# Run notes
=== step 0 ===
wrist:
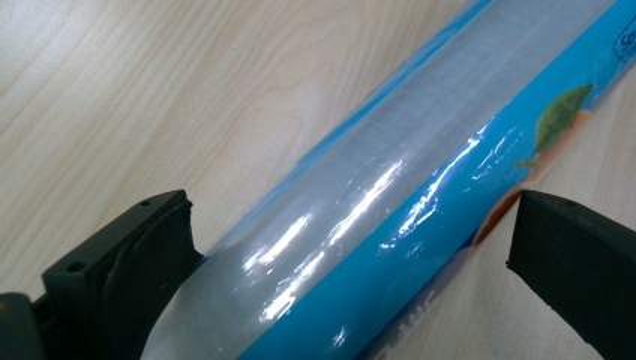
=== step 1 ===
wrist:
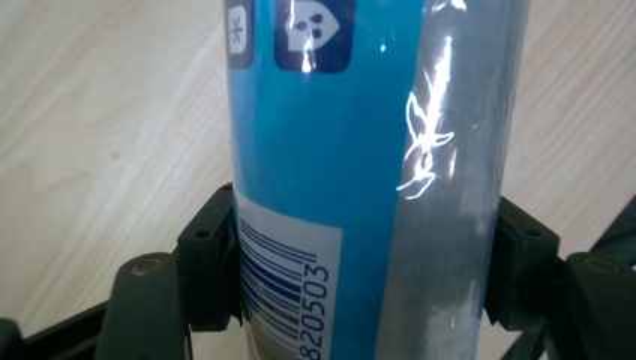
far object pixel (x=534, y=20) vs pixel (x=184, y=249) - pixel (x=534, y=20)
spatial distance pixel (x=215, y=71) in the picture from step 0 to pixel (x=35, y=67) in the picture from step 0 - 8.8 cm
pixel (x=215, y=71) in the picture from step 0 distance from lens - 15.4 cm
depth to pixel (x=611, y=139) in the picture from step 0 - 14.1 cm
